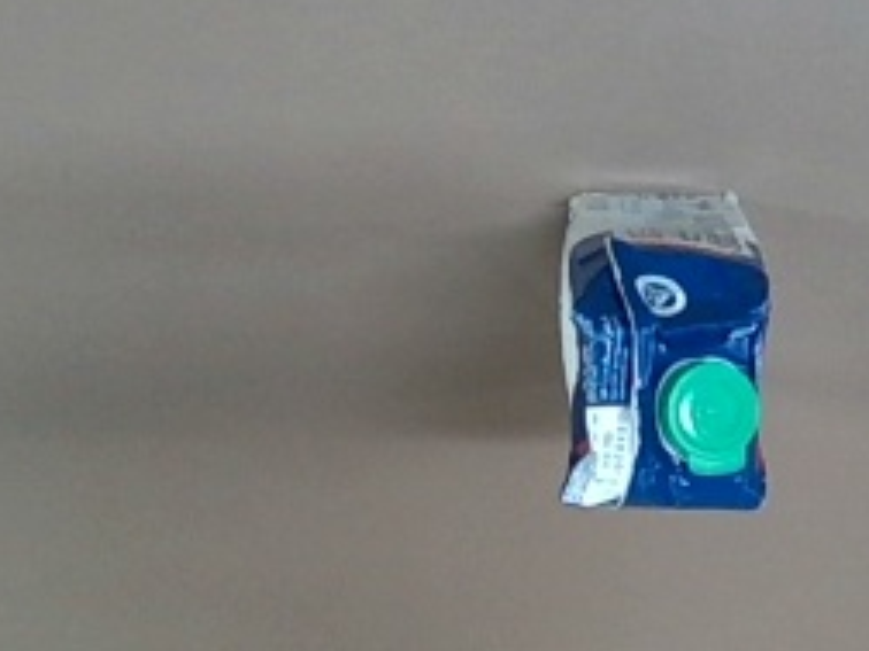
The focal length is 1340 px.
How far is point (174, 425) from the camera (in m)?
0.620
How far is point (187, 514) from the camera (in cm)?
62.7
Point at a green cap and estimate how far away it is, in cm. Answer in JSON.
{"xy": [705, 401], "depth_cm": 41.7}
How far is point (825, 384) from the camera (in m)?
0.624
